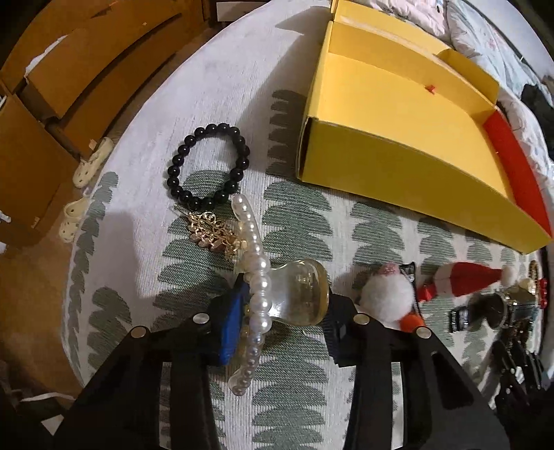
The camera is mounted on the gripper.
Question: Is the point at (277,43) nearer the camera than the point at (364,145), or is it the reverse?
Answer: The point at (364,145).

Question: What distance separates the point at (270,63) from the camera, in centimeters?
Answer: 19.0 cm.

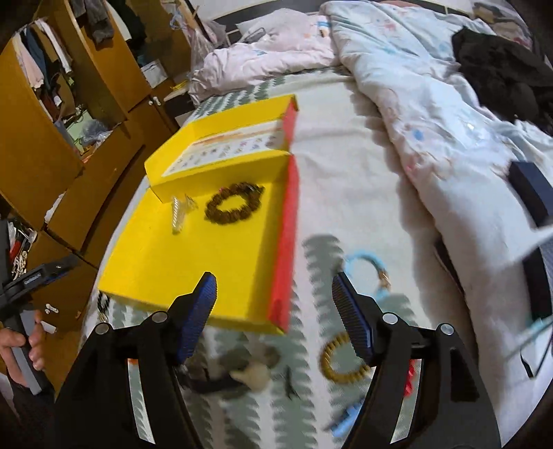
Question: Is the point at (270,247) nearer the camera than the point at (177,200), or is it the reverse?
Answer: The point at (270,247).

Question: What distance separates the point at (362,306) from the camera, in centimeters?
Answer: 8.0 cm.

